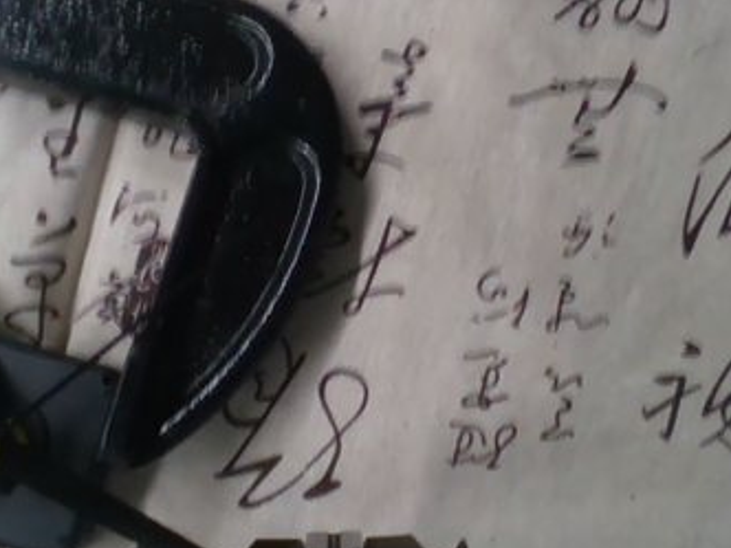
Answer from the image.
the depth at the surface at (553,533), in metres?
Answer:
0.289 metres
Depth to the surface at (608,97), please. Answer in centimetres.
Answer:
30.0 centimetres
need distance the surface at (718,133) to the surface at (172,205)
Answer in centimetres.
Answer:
16.5 centimetres
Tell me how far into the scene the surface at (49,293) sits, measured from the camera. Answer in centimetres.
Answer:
29.3 centimetres
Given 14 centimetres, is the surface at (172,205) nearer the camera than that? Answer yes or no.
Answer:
no
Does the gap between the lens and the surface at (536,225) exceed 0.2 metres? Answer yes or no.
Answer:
yes
